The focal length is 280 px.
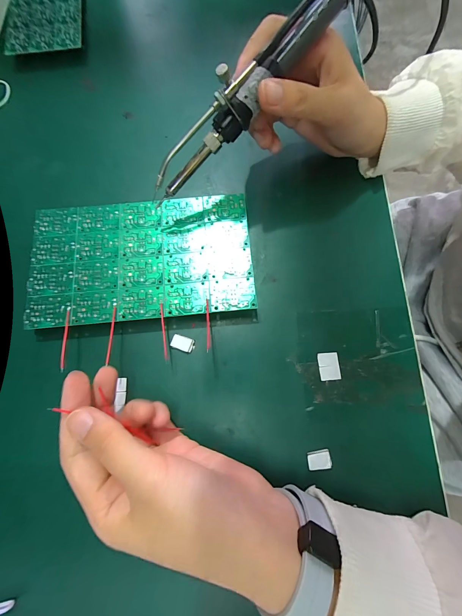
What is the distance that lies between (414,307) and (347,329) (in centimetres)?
20.3

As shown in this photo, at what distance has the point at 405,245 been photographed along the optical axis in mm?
362

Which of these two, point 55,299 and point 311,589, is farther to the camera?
point 55,299

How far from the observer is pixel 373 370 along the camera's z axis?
20.7 cm

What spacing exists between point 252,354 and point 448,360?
9.71 inches

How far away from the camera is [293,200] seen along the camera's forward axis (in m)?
0.255

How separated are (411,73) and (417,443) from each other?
0.301 metres

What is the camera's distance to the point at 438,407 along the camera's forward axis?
303mm

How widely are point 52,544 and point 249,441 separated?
0.527 feet

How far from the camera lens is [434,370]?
31.3cm

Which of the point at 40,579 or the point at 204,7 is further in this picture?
the point at 204,7

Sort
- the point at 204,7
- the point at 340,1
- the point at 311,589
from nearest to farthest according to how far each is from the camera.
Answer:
1. the point at 311,589
2. the point at 340,1
3. the point at 204,7

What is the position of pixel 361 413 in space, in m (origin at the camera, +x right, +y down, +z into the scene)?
(0.094, 0.076, 0.200)

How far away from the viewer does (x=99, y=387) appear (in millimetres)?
166

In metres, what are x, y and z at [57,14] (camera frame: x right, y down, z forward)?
(-0.349, -0.592, 0.557)

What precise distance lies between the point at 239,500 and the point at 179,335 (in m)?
0.118

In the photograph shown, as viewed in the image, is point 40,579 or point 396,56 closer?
point 40,579

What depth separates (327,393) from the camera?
203mm

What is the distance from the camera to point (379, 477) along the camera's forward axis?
0.186 meters

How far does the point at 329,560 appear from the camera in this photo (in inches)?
4.79

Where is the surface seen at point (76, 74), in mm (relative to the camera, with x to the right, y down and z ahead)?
(-163, -247, 292)

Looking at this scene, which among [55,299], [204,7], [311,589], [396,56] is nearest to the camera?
[311,589]
